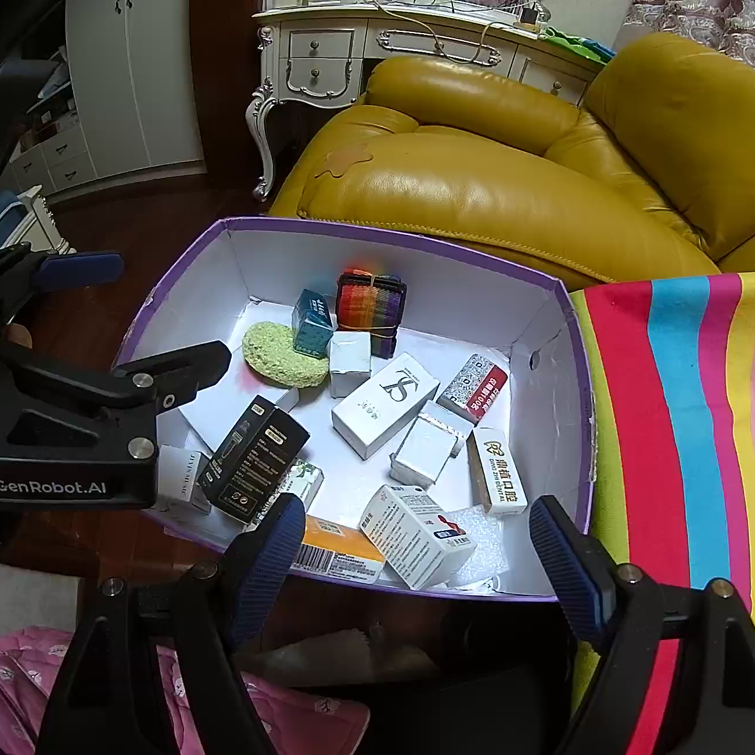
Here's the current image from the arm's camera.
Q1. If you reflected this image in a mirror held along its side edge, would the reflection show the green sponge near [283, 355] to the right or left of the yellow leather armchair near [538, 192]?
A1. right

Q2. Moving sideways, through which edge could the yellow leather armchair near [538, 192] leave the frame only after the longer trip: left or right?
A2. left

